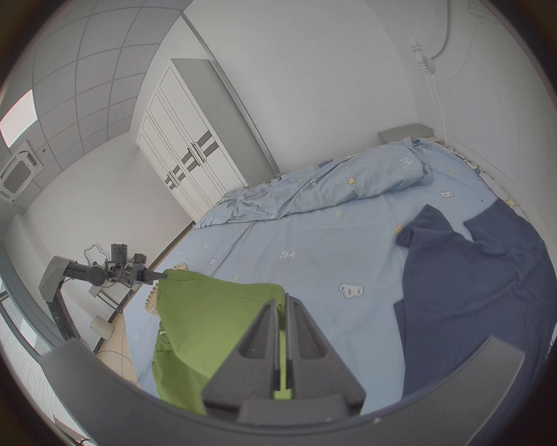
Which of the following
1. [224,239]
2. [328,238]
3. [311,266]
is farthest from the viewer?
[224,239]

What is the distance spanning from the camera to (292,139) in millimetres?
1437

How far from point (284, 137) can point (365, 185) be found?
4.156 ft

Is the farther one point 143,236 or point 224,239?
point 143,236

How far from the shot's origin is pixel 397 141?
0.73 meters

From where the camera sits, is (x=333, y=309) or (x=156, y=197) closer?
(x=333, y=309)

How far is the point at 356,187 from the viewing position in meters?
0.50

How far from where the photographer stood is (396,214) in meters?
0.36

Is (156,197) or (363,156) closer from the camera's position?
(363,156)

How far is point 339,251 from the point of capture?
1.252 feet

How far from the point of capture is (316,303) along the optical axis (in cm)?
30.3

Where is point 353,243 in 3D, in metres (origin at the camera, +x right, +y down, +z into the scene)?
(0.205, 0.053, 0.379)

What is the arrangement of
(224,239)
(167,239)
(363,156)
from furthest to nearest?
(167,239), (224,239), (363,156)

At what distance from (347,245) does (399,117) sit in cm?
136.7

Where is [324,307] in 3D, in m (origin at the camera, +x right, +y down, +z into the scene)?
(0.098, 0.177, 0.288)

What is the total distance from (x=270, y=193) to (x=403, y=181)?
2.027ft

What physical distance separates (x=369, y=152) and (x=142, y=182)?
3468 mm

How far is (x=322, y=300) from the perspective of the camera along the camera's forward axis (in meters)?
0.30

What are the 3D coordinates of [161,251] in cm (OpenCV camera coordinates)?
(-241.7, 58.5, 261.7)

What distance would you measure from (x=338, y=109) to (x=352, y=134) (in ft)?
0.84

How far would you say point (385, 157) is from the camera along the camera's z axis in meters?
0.49

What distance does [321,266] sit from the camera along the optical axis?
0.38 m

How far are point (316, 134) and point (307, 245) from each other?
4.248ft
